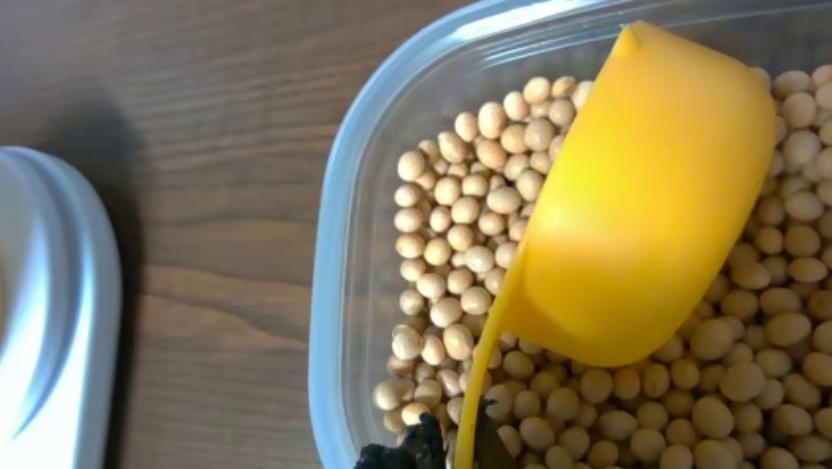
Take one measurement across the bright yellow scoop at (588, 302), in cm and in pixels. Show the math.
True size ≈ 3.1 cm
Edge pixels: (511, 266), (665, 338)
Size in pixels = √((665 - 511)² + (338 - 266)²) = 170 px
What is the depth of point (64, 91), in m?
0.272
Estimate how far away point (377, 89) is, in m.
0.109
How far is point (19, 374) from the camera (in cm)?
20.3
